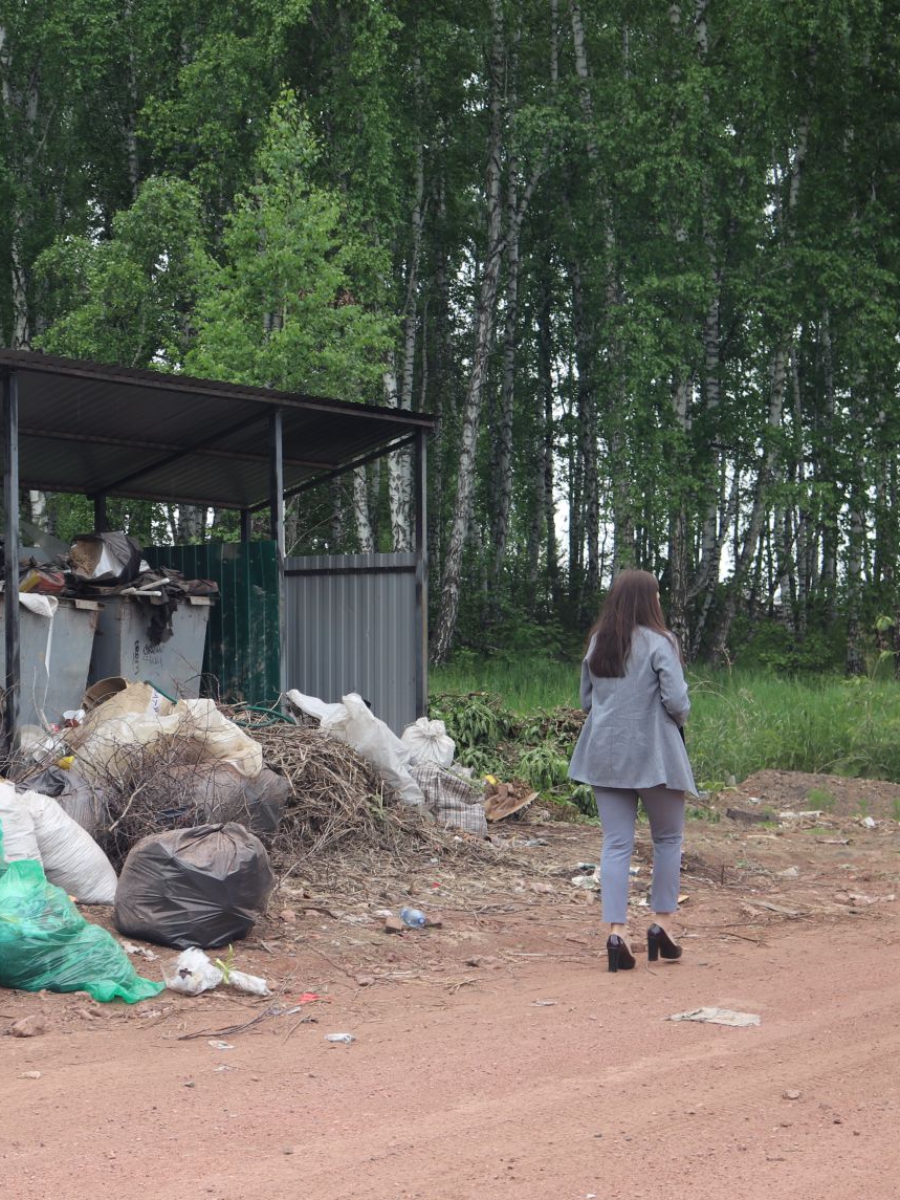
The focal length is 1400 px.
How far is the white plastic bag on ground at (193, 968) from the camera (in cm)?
616.0
